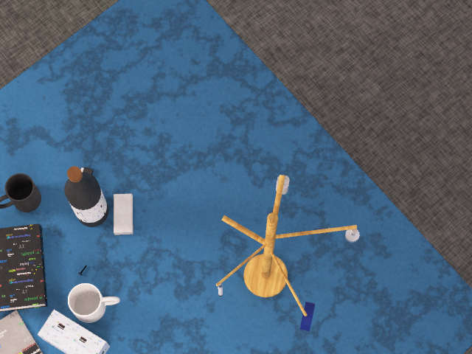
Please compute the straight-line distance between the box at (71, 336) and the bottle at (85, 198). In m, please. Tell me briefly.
That's roughly 0.31 meters.
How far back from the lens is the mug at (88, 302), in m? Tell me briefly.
About 2.49 meters.
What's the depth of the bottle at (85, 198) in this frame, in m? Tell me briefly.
I'd say 2.36 meters.
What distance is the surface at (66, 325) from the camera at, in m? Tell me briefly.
Looks like 2.41 meters.
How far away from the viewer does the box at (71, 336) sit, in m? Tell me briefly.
Roughly 2.40 meters from the viewpoint.
